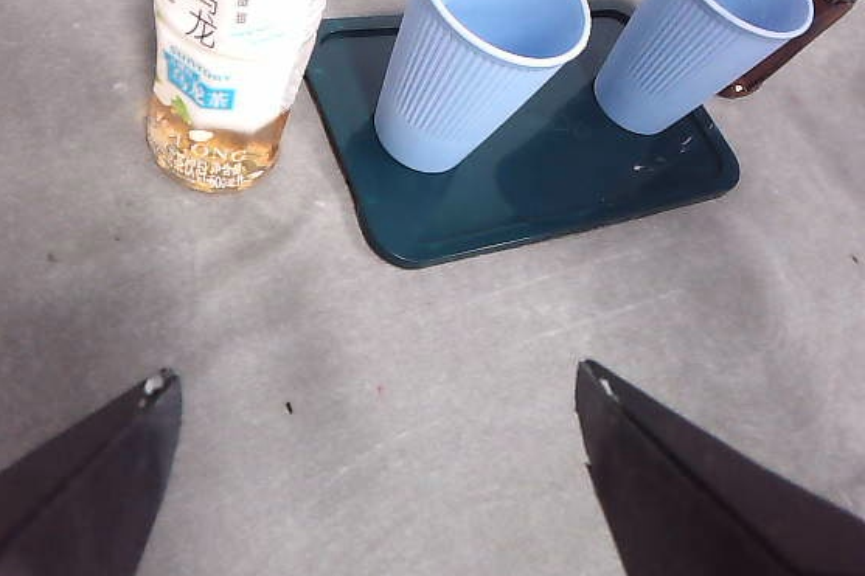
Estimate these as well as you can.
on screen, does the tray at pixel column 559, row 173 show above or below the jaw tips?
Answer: Above
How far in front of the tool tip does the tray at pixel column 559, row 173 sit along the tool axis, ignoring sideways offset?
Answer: 294 mm
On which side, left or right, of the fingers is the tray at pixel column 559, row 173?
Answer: Right
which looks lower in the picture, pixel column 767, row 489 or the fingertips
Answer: Pixel column 767, row 489
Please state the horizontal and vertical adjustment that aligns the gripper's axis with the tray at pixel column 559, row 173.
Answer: Right by 105 mm, down by 51 mm
